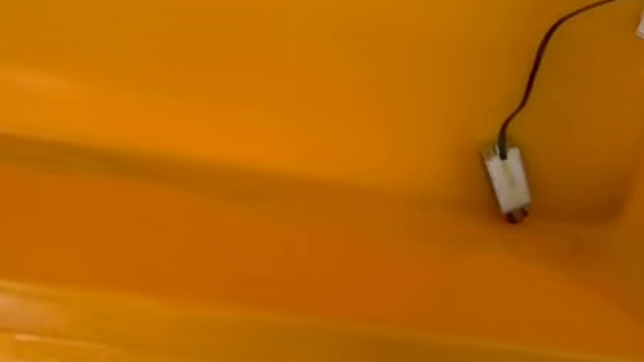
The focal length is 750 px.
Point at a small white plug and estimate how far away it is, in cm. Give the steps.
Position in the image: (511, 185)
Opposite edges: (492, 187), (525, 176)
Span in the image = √((525 - 492)² + (187 - 176)²) = 35 px
Real span ≈ 1.1 cm
Distance = focal length · real span / span in the image = 750 · 1.1 / 35 = 23.6 cm
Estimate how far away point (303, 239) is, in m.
0.216
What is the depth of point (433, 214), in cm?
24.3
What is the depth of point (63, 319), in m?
0.178
